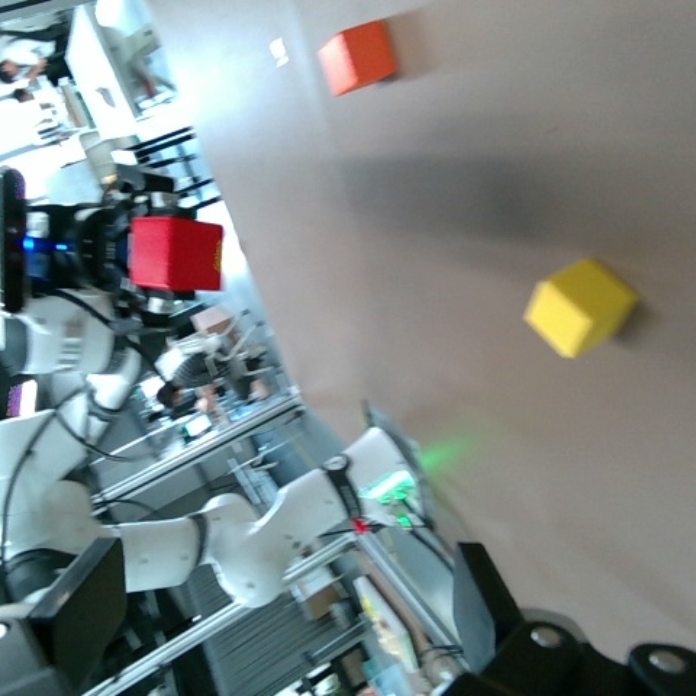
Question: From the camera's view, the space between the yellow cube at <579, 305> and the red block at <176, 253> lies on which side of the yellow cube at <579, 305>, left or right?
Answer: left

Question: After a horizontal flip of the picture, would the red block at <176, 253> sit further to the right or left than the yellow cube at <579, 305>?
Answer: right

